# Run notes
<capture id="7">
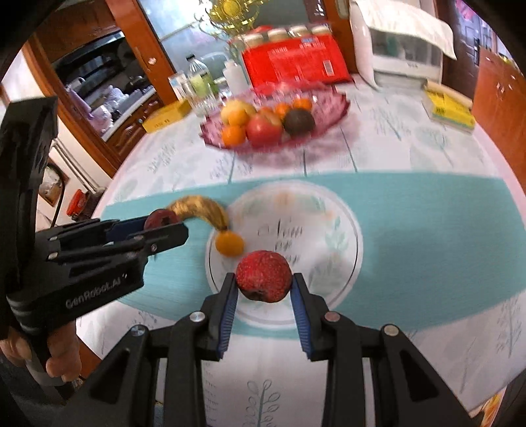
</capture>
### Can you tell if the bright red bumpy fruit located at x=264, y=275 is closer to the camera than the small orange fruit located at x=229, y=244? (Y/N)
Y.

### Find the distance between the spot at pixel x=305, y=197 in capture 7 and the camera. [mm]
279 mm.

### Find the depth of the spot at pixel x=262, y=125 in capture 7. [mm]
305 mm.

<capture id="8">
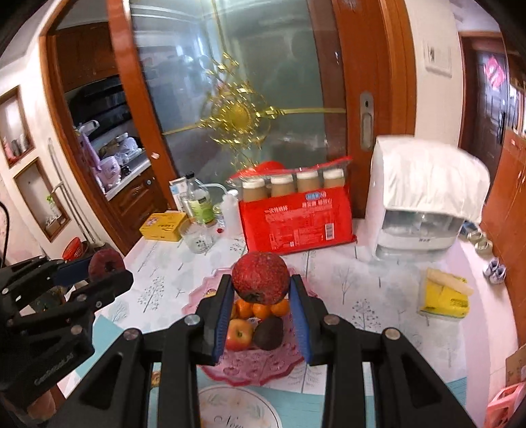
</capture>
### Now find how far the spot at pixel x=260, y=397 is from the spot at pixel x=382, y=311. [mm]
312 mm.

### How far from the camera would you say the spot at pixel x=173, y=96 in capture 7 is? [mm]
659 mm.

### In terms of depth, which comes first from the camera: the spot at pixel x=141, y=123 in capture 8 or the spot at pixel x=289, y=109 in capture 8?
The spot at pixel x=289, y=109 in capture 8.

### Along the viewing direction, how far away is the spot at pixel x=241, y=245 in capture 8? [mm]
613 mm.

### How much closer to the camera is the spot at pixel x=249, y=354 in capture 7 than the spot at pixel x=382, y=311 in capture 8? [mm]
177 mm.

